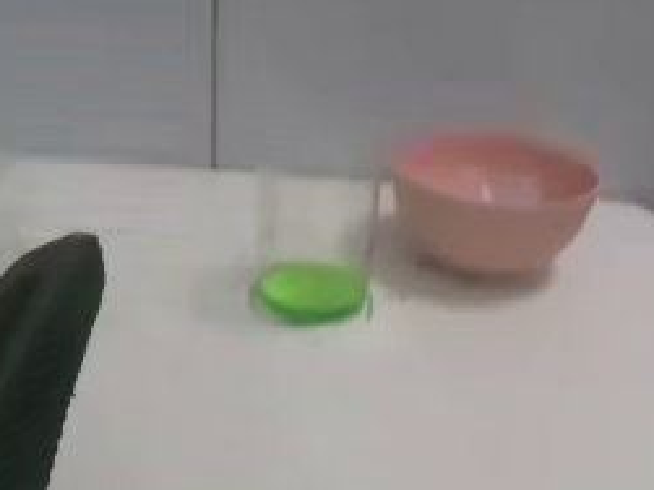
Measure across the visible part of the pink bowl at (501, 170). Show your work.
Actual span ~ 13.0 cm
Edge pixels: (397, 203), (595, 203)
Span in pixels = 595 - 397 = 198 px
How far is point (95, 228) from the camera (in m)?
0.63
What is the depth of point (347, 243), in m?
0.64
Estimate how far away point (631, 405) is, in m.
0.48
